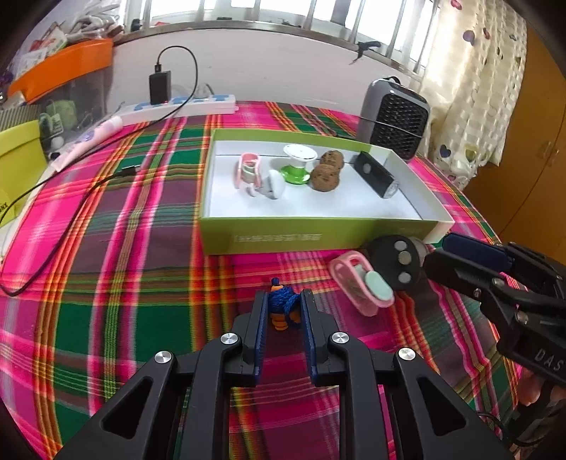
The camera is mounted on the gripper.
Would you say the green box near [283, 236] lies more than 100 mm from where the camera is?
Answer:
Yes.
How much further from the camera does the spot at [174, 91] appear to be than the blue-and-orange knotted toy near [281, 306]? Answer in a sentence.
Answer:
The spot at [174, 91] sits deeper in the scene than the blue-and-orange knotted toy near [281, 306], by 296 mm.
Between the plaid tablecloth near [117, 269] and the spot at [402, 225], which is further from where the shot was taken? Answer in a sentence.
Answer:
As for the spot at [402, 225] and the plaid tablecloth near [117, 269], the farther away is the spot at [402, 225].
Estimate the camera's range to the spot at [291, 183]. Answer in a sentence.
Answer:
The distance between the lens and the spot at [291, 183] is 216 mm.
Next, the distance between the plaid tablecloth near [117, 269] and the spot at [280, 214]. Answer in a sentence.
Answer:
The distance from the plaid tablecloth near [117, 269] to the spot at [280, 214] is 140 mm.
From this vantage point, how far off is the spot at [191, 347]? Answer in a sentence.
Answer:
The image puts the spot at [191, 347] at a depth of 105 mm.
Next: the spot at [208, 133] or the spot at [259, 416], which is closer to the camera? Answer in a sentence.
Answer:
For the spot at [208, 133] versus the spot at [259, 416], closer to the camera is the spot at [259, 416].
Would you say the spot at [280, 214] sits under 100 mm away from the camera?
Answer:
No.
